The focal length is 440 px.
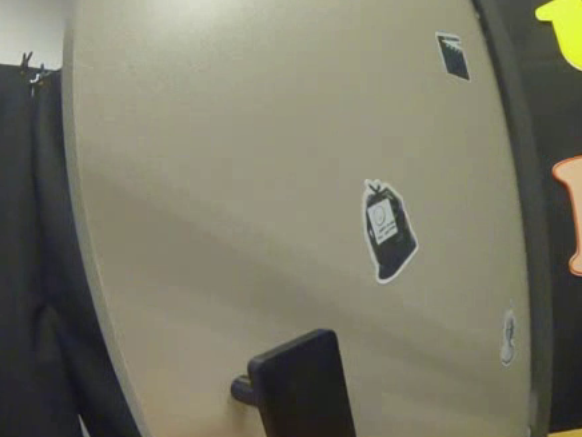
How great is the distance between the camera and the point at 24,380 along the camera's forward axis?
905 millimetres

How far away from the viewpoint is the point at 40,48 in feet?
4.554

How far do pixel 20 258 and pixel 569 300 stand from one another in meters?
1.297

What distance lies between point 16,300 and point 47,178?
39.1 centimetres

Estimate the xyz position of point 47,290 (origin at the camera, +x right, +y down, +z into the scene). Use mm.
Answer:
(-698, 198, 1057)

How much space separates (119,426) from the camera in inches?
39.23

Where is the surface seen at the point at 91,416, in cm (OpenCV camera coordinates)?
(-59.9, 60.8, 101.2)

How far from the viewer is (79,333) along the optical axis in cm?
102.6

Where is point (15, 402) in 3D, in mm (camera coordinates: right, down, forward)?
(-747, 495, 849)

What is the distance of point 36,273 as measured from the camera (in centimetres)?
106.4

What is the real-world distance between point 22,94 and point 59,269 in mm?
692

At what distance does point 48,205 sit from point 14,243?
161 mm

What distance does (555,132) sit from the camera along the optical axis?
21.50 inches

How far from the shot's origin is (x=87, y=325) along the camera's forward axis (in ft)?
3.355

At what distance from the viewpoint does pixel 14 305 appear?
0.973m

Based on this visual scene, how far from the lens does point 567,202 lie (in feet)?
1.781
